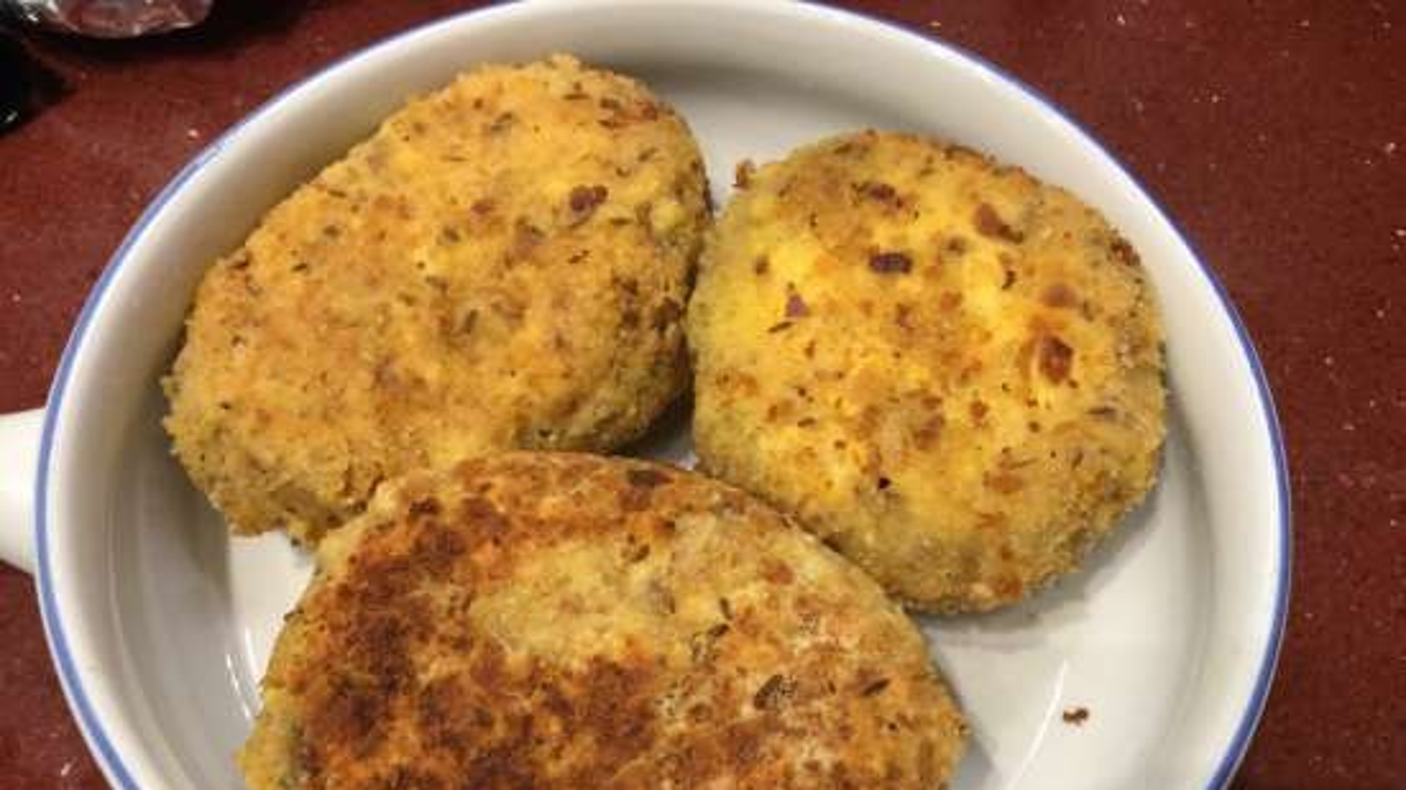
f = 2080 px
Input: Which one is closer to the lens, the golden brown breaded patty at (x=594, y=642) or the spot at pixel (x=451, y=83), in this image? Tell me briefly.
Output: The golden brown breaded patty at (x=594, y=642), by the look of it.
Input: Checking: how far is the oval breaded patty at (x=448, y=297) from my camera right now? Measure in inches. Tell me briefly.
Output: Somewhere near 12.6 inches.
Input: The spot at pixel (x=1397, y=448) — depth? Measure in inches. Tell me briefly.
Output: Around 14.2 inches.
